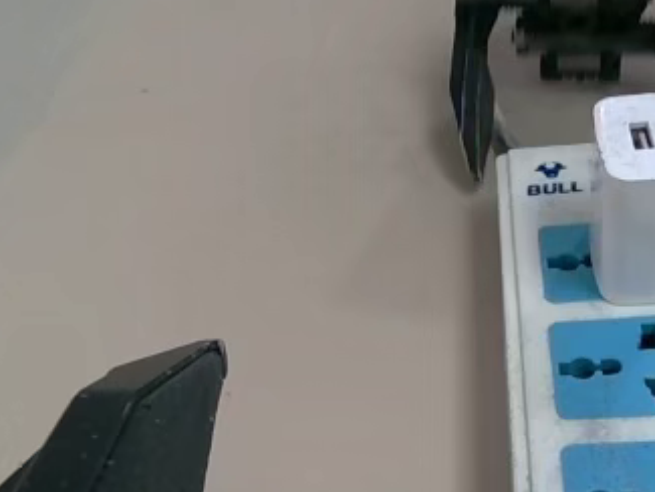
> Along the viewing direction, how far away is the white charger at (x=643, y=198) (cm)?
It's about 19.2 centimetres away.
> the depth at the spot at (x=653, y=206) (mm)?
193 millimetres or so.
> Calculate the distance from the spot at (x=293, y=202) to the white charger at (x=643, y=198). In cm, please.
~15.3 centimetres
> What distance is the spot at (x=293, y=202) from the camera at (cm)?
Around 31.5 centimetres.
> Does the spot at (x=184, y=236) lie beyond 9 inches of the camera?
yep
